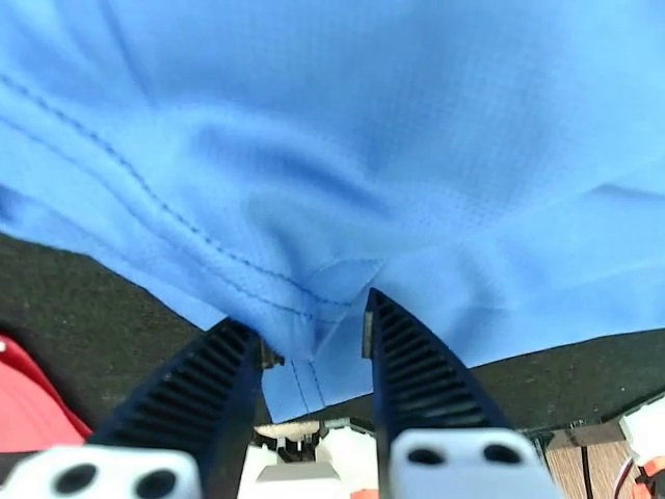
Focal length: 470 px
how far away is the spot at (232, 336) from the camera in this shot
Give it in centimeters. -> 11.6 centimeters
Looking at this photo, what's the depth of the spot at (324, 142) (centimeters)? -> 10.3 centimeters
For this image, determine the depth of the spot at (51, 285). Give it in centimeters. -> 14.1 centimeters
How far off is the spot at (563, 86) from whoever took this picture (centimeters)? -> 9.1 centimeters
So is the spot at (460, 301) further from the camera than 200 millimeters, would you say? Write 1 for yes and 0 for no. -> 0
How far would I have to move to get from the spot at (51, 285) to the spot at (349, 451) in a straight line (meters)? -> 0.169 meters
